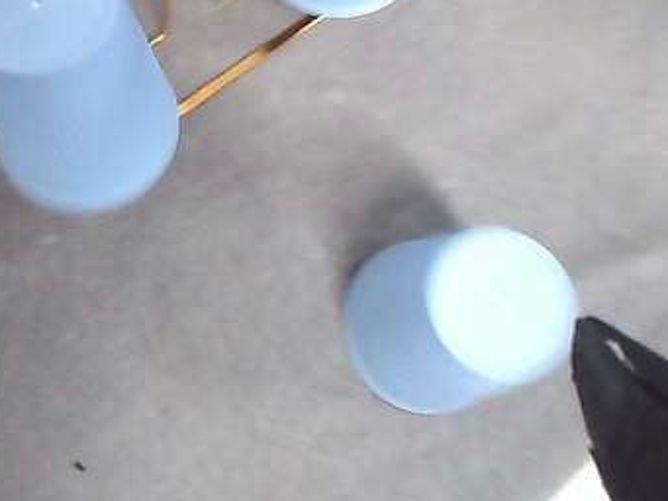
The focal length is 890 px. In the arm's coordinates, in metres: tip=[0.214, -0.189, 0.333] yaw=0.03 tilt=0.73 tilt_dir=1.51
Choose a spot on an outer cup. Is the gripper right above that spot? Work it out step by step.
Outer cup: pixel (71, 87)
Spot straight below the gripper: (239, 443)
Offset right in the picture ≈ -0.063 m
Offset up in the picture ≈ 0.112 m
Picture right, in the arm's axes = (cos(yaw), sin(yaw)) = (cos(0.03), sin(0.03)) = (1.000, 0.030)
Picture up, in the arm's axes = (-sin(yaw), cos(yaw)) = (-0.030, 1.000)
Move = offset right * picture right + offset up * picture up = -0.063 * (1.000, 0.030) + 0.112 * (-0.030, 1.000) = (-0.066, 0.110) m
Target = tip + move = (0.214, -0.189) + (-0.066, 0.110) = (0.148, -0.079) m
Distance to move = sqrt((-0.066)^2 + 0.110^2) = 0.128 m
Lined up (within 0.02 m)? 0.128 >= 0.02, so no
